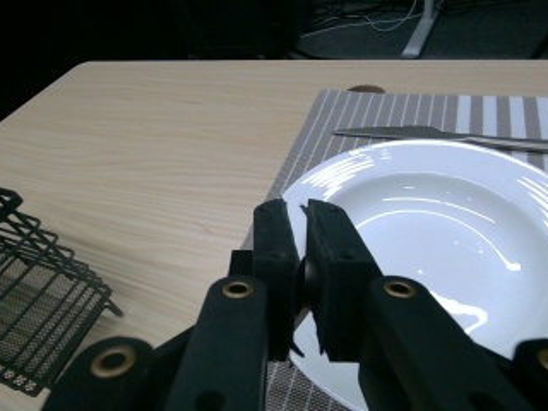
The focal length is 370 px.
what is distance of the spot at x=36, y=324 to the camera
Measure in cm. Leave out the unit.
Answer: 29.1
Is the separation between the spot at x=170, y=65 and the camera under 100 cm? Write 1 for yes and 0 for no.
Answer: 1
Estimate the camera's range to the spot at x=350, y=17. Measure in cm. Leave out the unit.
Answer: 201.3
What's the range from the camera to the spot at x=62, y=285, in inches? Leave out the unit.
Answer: 12.4
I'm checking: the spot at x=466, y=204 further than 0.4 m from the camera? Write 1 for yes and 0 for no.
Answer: 0
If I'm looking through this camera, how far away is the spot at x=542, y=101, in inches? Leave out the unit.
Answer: 14.1
